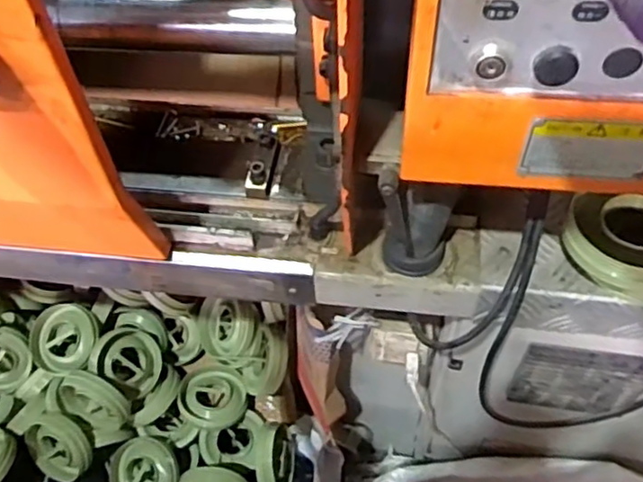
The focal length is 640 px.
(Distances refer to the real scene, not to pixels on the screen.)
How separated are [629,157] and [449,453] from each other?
708 mm

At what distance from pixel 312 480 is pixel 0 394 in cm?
60.6

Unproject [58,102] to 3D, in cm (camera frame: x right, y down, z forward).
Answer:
(-20.7, -10.9, 49.0)

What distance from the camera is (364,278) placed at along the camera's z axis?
70.9 cm

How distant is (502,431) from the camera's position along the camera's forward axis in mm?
1025

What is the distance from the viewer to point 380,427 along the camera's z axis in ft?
4.303

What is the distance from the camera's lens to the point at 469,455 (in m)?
1.060

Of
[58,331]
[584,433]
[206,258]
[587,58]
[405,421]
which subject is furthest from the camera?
[405,421]

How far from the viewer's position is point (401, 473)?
1046 millimetres

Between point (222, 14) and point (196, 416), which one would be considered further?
point (196, 416)

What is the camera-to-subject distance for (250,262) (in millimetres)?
727

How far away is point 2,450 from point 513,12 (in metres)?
1.053

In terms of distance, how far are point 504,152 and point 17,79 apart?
389mm

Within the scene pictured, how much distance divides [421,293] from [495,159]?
220 mm

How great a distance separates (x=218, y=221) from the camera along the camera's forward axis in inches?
29.40

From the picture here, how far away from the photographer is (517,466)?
1025mm

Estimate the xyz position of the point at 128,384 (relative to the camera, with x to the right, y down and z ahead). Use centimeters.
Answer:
(-35.2, 26.1, 113.9)

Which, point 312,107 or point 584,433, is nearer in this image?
point 312,107

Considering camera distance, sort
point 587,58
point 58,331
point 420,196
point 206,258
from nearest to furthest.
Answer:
point 587,58 → point 420,196 → point 206,258 → point 58,331

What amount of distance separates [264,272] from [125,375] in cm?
54.7

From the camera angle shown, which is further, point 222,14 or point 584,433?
point 584,433

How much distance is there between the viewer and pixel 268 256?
2.392 ft

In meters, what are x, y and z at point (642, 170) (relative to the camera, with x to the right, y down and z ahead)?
(0.254, -0.056, 0.518)
